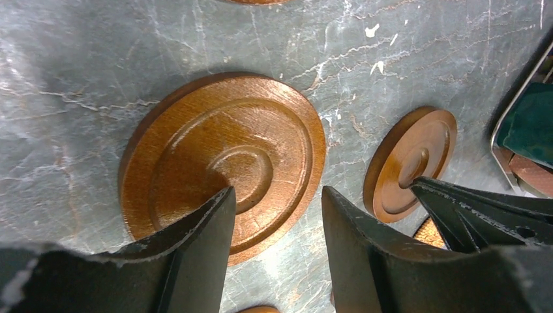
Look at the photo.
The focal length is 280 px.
For this image, is the surface at (141, 233) less than 8 centimetres away from the camera?
1) No
2) Yes

1

How far is the surface at (199, 86) to the surface at (534, 241)?
1) 21.8 centimetres
2) 72.6 centimetres
3) 11.9 centimetres
4) 39.8 centimetres

1

Identify whichever of the surface at (97, 190) and the surface at (534, 241) lies farther from the camera.
1) the surface at (97, 190)
2) the surface at (534, 241)

2

the depth at the surface at (402, 134)?
1) 46.2 centimetres
2) 21.1 centimetres

2

How far off is the surface at (539, 44) from whoever took this picture?
1) 30.2 centimetres
2) 61.5 centimetres

1

Is the surface at (199, 86) farther from the camera than the surface at (312, 280)?
1) No
2) Yes

1

